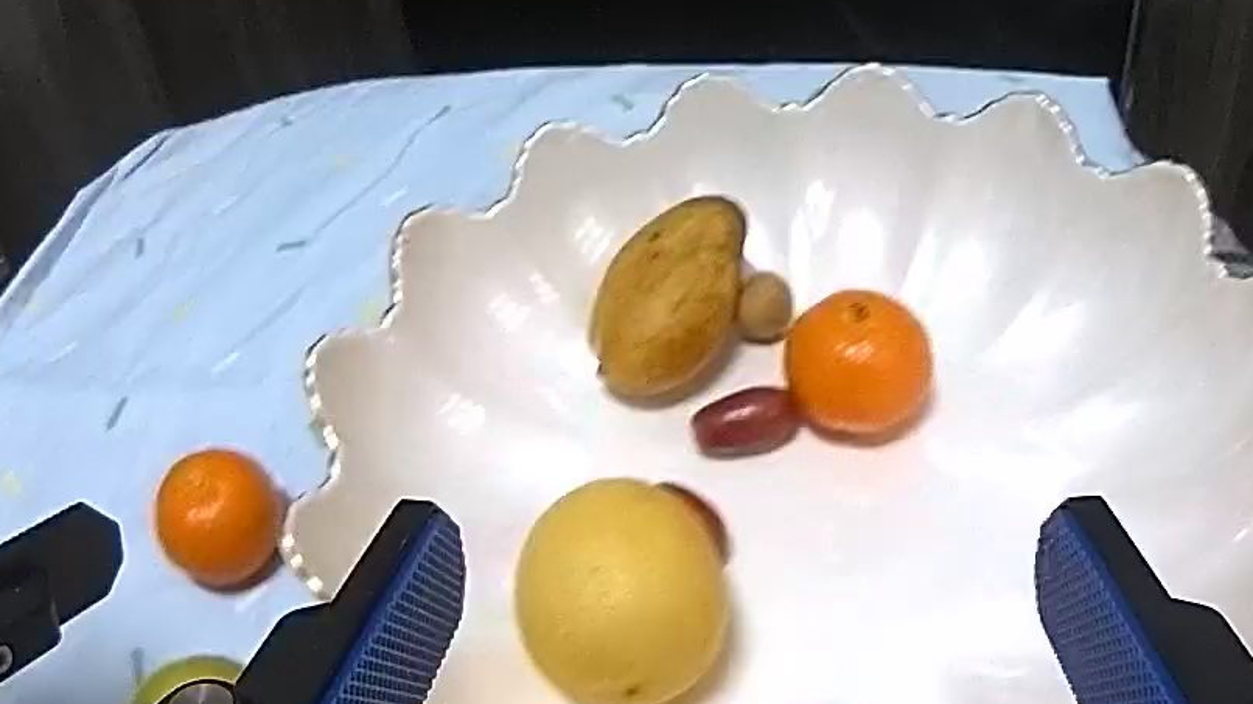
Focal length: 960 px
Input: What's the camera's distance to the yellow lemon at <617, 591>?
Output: 20.9 centimetres
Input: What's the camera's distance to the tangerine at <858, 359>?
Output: 28.5 centimetres
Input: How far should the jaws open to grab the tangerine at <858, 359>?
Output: 4.5 centimetres
